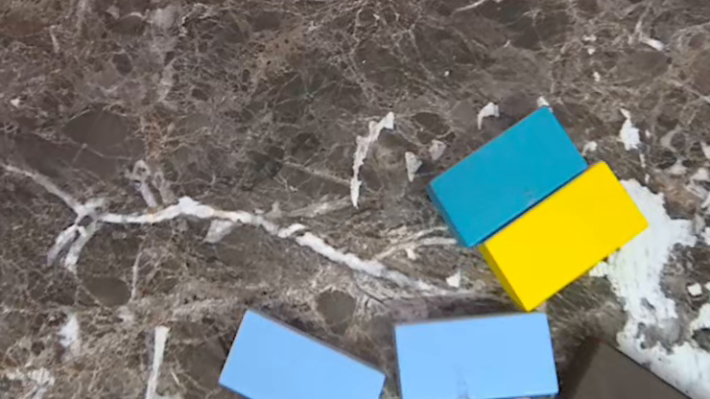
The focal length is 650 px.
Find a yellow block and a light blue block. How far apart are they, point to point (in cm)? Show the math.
Yellow block: at (569, 232), depth ≈ 26.1 cm
Light blue block: at (288, 372), depth ≈ 25.4 cm
Offset in the image plane ≈ 12.4 cm
Depth offset = 26.1 − 25.4 = 0.7 cm
Straight-line distance = √(offset in the image plane² + depth offset²) = √(12.4² + 0.7²) = 12.4 cm
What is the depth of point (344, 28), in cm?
30.0
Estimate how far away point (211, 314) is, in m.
0.275
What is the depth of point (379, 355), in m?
0.268
